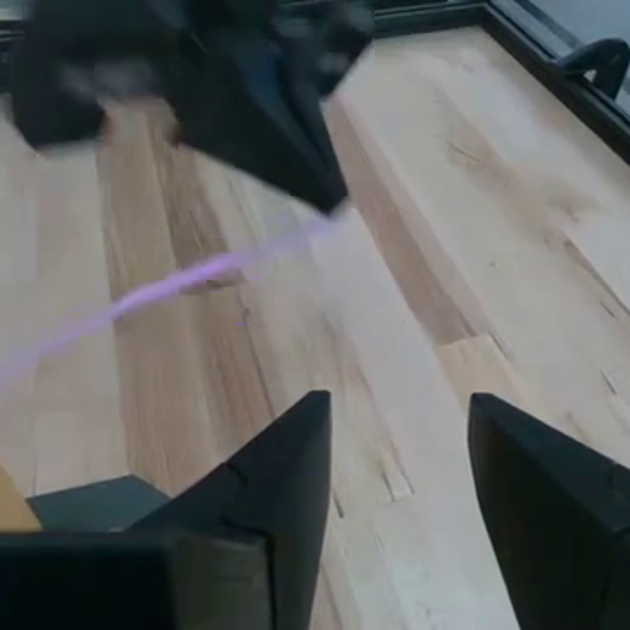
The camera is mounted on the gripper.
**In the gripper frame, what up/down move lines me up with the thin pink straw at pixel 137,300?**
down 5.5 cm

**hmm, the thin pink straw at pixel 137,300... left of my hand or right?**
left

